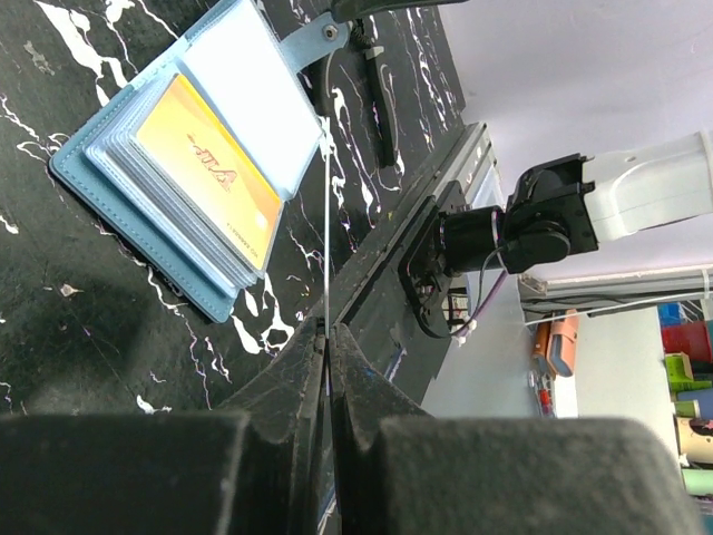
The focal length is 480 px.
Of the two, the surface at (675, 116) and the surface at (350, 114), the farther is the surface at (675, 116).
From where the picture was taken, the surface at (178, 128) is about 20.8 centimeters away.
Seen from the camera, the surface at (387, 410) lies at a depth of 7.9 centimeters.
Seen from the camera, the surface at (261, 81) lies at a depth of 26.3 centimeters.
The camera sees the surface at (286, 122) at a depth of 28.0 centimeters.
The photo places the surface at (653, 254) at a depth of 72.0 centimeters.
